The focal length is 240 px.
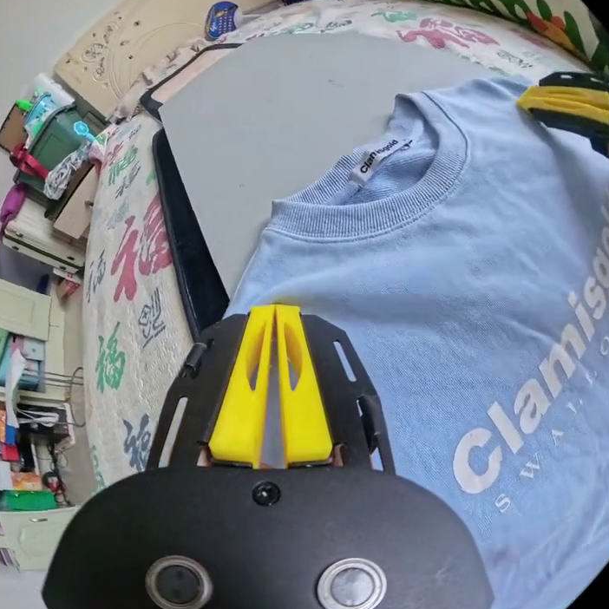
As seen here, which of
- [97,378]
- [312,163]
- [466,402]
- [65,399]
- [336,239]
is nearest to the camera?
[466,402]

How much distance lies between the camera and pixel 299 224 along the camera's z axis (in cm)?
20.6

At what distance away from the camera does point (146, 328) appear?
0.288 meters

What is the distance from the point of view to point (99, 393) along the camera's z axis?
0.993 feet

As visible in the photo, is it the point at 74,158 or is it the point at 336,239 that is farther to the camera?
the point at 74,158

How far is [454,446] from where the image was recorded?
0.424 ft

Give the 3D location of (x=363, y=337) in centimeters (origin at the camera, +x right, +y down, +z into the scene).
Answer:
(4.1, 2.3, 17.0)

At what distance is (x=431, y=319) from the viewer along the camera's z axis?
0.157 metres

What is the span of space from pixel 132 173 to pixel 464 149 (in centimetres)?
72.3

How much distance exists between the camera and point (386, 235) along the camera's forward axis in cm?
17.8

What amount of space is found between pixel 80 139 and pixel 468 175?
1.596 meters

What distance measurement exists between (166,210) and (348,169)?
0.289 meters

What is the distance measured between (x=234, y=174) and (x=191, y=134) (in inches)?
9.54

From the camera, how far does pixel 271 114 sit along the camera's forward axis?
11.90 inches

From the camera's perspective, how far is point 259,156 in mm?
276

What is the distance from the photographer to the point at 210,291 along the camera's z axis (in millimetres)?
244

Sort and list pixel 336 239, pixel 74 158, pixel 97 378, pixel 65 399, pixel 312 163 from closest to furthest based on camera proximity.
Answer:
pixel 336 239, pixel 312 163, pixel 97 378, pixel 74 158, pixel 65 399

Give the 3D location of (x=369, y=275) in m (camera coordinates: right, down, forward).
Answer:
(0.047, -0.021, 0.172)

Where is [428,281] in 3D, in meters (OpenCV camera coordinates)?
(0.089, -0.016, 0.162)

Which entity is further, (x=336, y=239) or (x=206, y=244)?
(x=206, y=244)

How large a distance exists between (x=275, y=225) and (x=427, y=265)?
0.130 metres

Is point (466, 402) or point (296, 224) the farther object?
point (296, 224)

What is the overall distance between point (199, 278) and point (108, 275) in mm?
301
